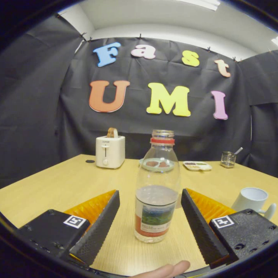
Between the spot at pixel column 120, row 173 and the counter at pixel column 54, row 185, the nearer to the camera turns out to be the counter at pixel column 54, row 185.
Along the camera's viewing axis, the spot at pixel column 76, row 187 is 14.5 inches out.
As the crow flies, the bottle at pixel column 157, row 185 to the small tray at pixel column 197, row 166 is 23.7 inches.
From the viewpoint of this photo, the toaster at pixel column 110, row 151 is 23.1 inches away.
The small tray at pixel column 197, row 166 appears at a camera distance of 25.3 inches.
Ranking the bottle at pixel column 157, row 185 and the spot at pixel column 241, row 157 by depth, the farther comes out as the spot at pixel column 241, row 157.
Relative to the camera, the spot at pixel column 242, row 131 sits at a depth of 35.7 inches.
